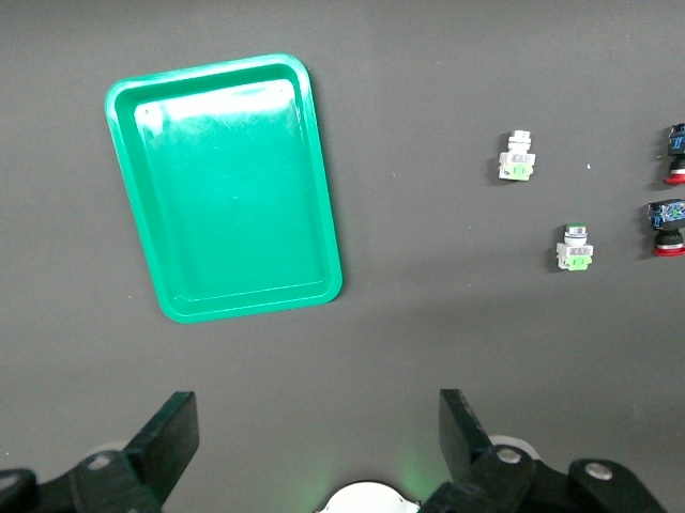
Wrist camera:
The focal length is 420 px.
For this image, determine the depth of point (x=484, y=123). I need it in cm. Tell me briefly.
55.2 cm, roughly.
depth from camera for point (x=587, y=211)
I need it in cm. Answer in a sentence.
That's 58.2 cm.
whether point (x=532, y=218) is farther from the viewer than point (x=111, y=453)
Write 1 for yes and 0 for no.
1
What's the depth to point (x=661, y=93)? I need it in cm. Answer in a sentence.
The depth is 54.2 cm.
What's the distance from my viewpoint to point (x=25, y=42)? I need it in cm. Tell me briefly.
52.6 cm, roughly.
